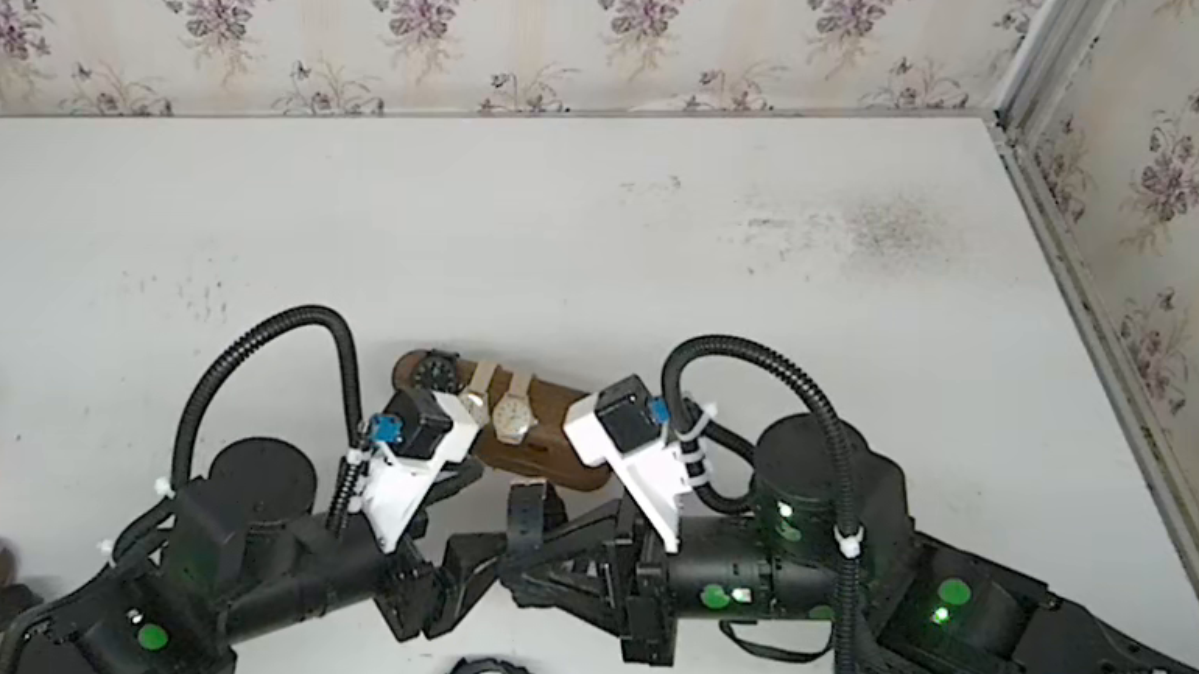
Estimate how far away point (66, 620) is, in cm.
57.3
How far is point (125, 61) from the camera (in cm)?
119.2
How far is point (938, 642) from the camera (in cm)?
55.4
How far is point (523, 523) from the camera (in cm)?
66.8
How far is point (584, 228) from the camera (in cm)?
113.7
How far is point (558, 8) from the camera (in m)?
1.165
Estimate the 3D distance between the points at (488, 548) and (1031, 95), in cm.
87.4
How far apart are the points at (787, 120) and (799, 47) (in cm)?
8.1
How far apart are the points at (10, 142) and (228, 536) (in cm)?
79.2
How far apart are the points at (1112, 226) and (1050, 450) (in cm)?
27.7
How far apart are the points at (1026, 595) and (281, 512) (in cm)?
37.1
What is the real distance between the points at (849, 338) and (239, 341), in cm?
72.3
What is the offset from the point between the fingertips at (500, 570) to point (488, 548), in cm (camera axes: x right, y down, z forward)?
-0.7, -1.3, -0.1
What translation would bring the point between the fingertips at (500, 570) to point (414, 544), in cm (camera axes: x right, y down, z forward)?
-5.1, -1.7, -0.3
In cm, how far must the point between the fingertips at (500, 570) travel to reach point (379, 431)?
12.6
